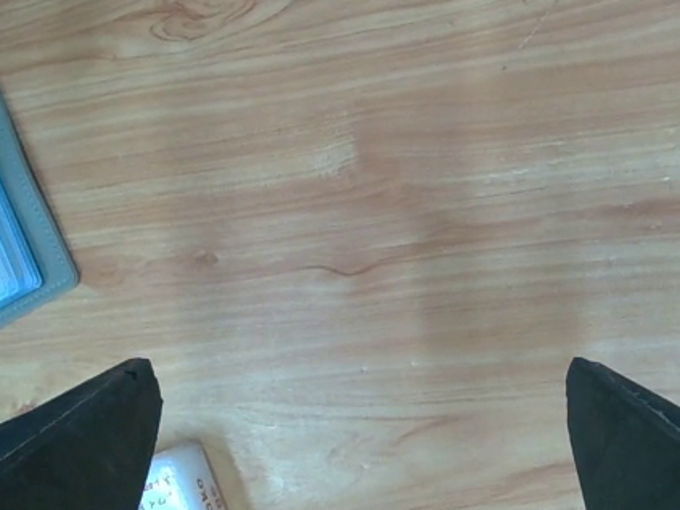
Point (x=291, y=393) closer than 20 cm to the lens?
No
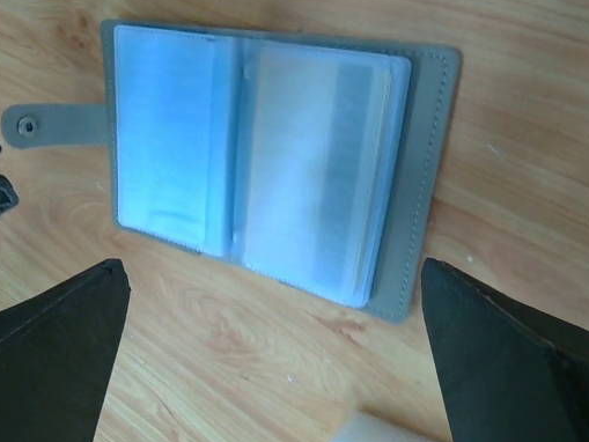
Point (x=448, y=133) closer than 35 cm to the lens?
Yes
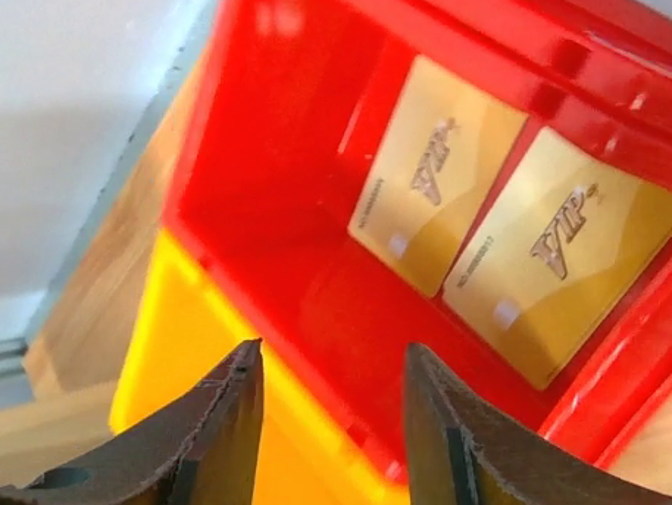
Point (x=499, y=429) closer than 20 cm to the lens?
Yes
